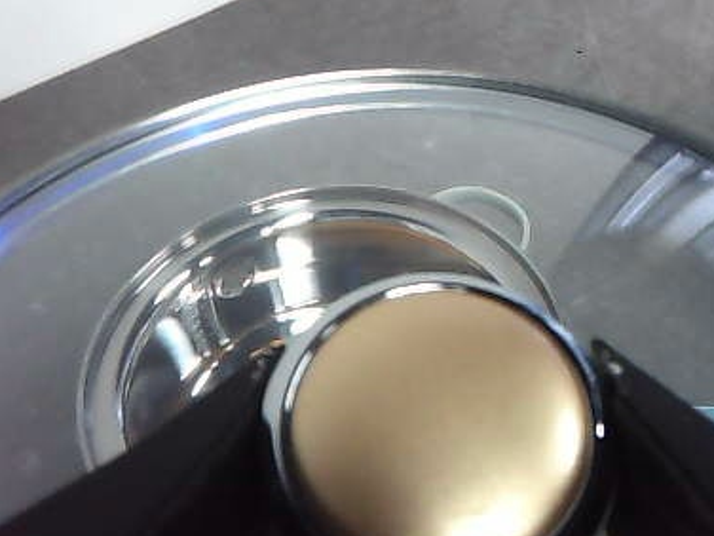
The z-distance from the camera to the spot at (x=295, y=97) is 27.4 centimetres.
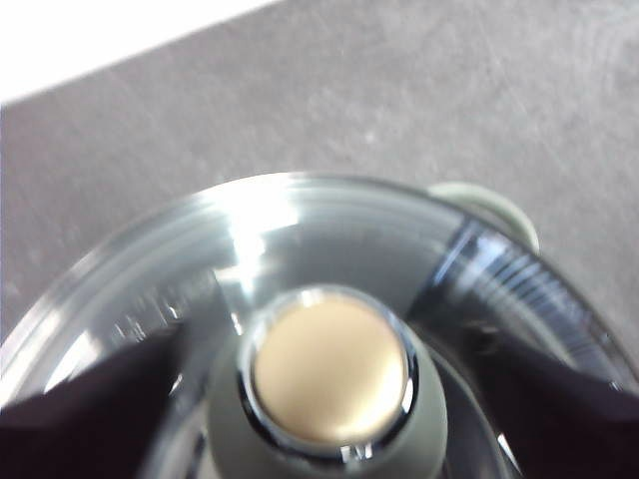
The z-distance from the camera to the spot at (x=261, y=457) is 11.3 centimetres.
